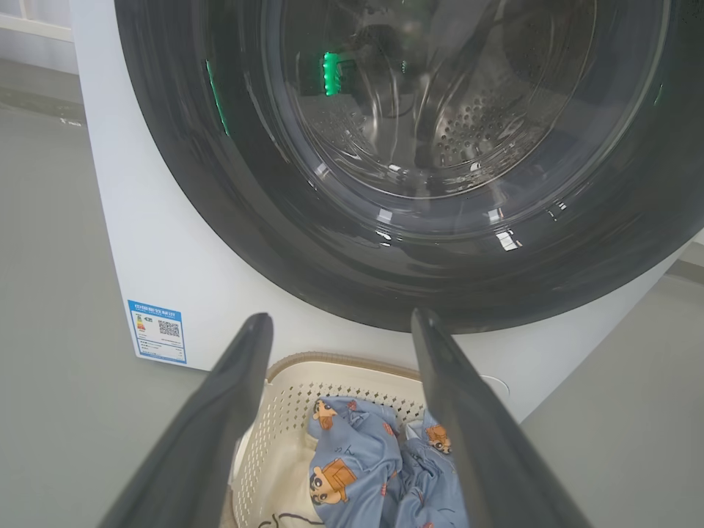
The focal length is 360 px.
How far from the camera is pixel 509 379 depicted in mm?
484

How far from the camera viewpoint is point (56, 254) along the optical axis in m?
0.669

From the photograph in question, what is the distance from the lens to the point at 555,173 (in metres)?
0.328

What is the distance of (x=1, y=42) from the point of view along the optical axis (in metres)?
1.172

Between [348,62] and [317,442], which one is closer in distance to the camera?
[348,62]

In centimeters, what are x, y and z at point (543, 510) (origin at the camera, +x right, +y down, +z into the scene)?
(3.0, 3.8, 5.3)

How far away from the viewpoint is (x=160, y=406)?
0.483 meters

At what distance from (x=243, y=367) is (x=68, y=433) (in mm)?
516

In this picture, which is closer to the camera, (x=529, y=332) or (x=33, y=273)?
(x=529, y=332)

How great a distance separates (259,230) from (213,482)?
0.293 m

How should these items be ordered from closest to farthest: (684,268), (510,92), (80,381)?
1. (510,92)
2. (80,381)
3. (684,268)

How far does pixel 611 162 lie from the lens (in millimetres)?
294

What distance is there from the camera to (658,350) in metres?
0.866

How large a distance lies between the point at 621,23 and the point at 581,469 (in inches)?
23.97

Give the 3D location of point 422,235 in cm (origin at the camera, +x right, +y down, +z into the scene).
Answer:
(7.2, -2.8, 36.4)

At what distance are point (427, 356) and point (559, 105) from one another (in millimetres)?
321

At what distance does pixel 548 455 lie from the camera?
0.556 m

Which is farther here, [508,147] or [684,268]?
[684,268]

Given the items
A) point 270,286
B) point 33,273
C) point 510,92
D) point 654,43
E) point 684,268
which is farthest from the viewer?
point 684,268

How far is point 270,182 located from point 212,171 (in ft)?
0.163

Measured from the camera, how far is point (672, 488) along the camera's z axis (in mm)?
555

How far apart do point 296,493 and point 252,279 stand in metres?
0.233

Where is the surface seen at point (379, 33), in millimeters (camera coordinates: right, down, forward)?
(23, -191, 305)
